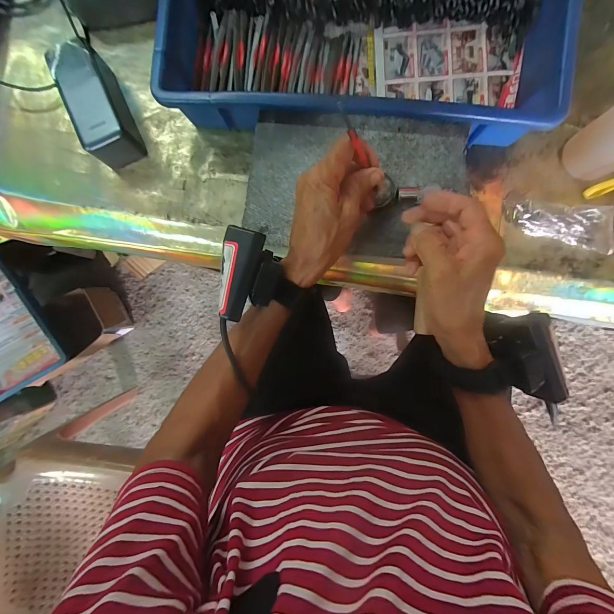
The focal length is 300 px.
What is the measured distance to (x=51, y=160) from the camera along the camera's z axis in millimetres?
389

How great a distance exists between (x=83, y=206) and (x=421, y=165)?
426 mm

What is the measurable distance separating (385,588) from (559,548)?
6.60 inches

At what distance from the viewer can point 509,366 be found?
0.234m

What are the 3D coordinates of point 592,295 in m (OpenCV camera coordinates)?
(0.348, -0.014, 0.362)

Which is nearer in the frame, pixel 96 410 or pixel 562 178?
pixel 562 178

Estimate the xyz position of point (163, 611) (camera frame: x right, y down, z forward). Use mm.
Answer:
(-70, 150, 146)

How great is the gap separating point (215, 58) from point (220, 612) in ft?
1.636

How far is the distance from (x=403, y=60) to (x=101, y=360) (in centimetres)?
109.1

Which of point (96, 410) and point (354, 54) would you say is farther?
point (96, 410)

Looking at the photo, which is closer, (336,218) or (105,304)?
(336,218)

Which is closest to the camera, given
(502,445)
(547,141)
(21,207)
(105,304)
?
(502,445)

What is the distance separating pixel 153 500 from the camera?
19.8 centimetres

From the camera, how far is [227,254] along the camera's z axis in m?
0.220

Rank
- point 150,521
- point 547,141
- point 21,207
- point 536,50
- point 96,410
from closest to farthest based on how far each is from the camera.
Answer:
point 150,521, point 536,50, point 547,141, point 21,207, point 96,410

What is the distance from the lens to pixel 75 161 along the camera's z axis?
0.390 m

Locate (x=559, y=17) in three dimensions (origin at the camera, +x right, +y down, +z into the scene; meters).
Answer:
(0.255, -0.292, 0.299)

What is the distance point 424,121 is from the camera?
316 mm

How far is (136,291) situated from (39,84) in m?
0.625

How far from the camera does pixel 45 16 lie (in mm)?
387

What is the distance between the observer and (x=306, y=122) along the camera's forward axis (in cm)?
32.2

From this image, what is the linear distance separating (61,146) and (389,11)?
44.7cm

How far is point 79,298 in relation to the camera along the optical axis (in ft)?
2.587
